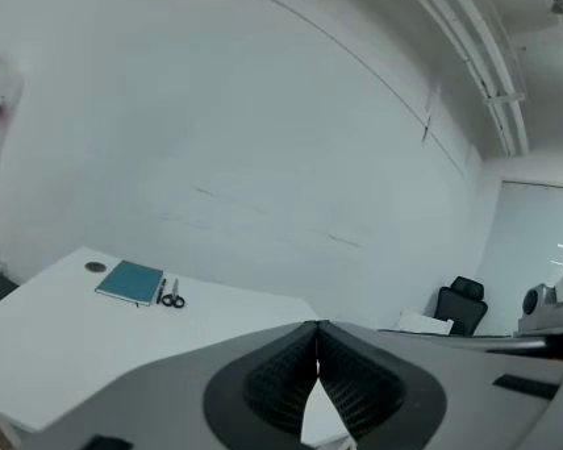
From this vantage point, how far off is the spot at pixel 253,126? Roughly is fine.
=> roughly 87 centimetres
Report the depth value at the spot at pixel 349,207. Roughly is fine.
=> roughly 110 centimetres
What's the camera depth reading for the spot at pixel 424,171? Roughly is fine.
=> roughly 128 centimetres
